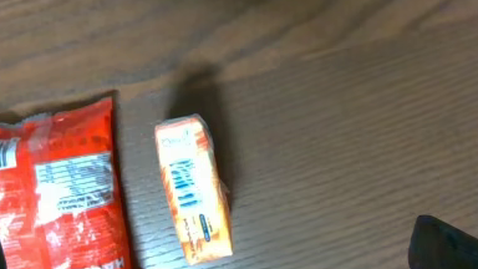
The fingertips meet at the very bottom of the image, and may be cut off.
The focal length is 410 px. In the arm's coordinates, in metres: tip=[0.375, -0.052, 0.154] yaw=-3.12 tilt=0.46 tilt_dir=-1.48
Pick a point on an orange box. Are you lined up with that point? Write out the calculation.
Orange box: at (184, 148)
Where the gripper would land: (205, 186)
Offset right in the image ~ -0.011 m
Offset up in the image ~ 0.019 m
Image right, in the arm's axes = (cos(yaw), sin(yaw)) = (cos(-3.12), sin(-3.12)) = (-1.000, -0.022)
Image up, in the arm's axes = (-sin(yaw), cos(yaw)) = (0.022, -1.000)
Move = offset right * image right + offset up * image up = -0.011 * (-1.000, -0.022) + 0.019 * (0.022, -1.000) = (0.011, -0.019) m
Target = tip + move = (0.375, -0.052) + (0.011, -0.019) = (0.386, -0.071) m
Distance to move = sqrt(0.011**2 + (-0.019)**2) = 0.022 m
Lined up (within 0.02 m)? 0.022 >= 0.02, so no
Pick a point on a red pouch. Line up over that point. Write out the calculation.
Red pouch: at (30, 169)
Where the gripper would land: (205, 186)
Offset right in the image ~ -0.101 m
Offset up in the image ~ 0.005 m
Image right, in the arm's axes = (cos(yaw), sin(yaw)) = (cos(-3.12), sin(-3.12)) = (-1.000, -0.022)
Image up, in the arm's axes = (-sin(yaw), cos(yaw)) = (0.022, -1.000)
Move = offset right * image right + offset up * image up = -0.101 * (-1.000, -0.022) + 0.005 * (0.022, -1.000) = (0.101, -0.003) m
Target = tip + move = (0.375, -0.052) + (0.101, -0.003) = (0.476, -0.055) m
Distance to move = sqrt(0.101**2 + (-0.003)**2) = 0.101 m
Lined up before the move (within 0.02 m)? 0.101 >= 0.02, so no
